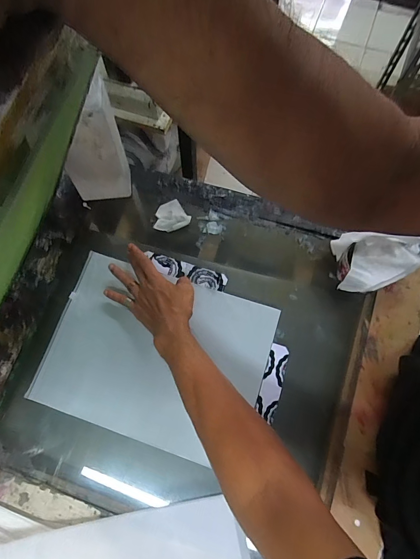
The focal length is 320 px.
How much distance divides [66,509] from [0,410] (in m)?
0.18

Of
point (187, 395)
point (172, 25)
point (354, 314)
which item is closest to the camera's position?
point (172, 25)

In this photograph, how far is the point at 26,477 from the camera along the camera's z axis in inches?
17.37

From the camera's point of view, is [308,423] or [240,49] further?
[308,423]

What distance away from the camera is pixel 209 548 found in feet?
1.36

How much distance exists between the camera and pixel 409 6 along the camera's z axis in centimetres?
185.3

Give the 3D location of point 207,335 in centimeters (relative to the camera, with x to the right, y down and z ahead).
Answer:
(-0.5, 9.6, 52.5)

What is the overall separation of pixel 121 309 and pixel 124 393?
0.14m

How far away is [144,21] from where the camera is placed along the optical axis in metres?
0.11

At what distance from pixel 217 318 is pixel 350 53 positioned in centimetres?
199.6

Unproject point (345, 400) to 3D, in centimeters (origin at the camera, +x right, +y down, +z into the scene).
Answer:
(21.4, 19.5, 50.2)

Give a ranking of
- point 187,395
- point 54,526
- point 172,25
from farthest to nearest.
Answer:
point 54,526
point 187,395
point 172,25

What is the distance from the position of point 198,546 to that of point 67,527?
188mm

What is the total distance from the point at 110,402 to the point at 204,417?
210mm

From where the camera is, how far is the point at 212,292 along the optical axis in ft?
1.80

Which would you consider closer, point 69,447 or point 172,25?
point 172,25

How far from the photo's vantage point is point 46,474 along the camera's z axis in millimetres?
445

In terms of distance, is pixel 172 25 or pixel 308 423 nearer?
pixel 172 25

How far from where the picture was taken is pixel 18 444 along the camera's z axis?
17.97 inches

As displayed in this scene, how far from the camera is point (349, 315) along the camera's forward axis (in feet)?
1.80

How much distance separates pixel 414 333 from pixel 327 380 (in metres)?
0.16

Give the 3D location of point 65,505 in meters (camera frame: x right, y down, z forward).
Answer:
(-0.214, 0.337, 0.429)

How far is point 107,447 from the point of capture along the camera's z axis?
45.7 centimetres
